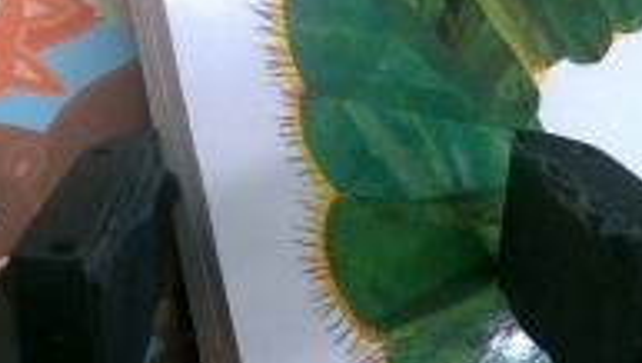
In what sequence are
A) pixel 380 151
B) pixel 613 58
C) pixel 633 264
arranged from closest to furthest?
pixel 633 264 < pixel 380 151 < pixel 613 58

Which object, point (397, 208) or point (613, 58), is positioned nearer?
point (397, 208)

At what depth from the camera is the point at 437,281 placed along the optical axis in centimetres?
9.6

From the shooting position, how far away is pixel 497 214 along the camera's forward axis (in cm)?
10.2

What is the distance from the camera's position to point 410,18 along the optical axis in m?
0.100

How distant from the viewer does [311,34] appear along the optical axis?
9.2 centimetres

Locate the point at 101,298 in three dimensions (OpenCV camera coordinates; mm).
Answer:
(-20, 11, 66)

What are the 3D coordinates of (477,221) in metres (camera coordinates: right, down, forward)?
(0.021, 0.005, 0.100)

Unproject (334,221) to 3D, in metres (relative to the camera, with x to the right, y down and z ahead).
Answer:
(0.001, 0.005, 0.090)

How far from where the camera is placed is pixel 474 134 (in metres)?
0.102

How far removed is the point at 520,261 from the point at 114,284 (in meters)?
0.051

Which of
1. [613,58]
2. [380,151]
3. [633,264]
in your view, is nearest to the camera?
[633,264]

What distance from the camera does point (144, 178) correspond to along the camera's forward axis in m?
0.082

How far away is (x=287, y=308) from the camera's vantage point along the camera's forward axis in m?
0.085

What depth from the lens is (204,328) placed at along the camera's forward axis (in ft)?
0.293

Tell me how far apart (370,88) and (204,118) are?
0.92 inches

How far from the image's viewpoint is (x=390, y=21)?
0.098 m

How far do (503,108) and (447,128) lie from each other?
0.011m

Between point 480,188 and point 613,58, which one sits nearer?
point 480,188

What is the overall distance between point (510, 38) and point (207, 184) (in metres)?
0.053

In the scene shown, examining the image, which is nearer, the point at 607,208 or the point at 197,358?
the point at 607,208
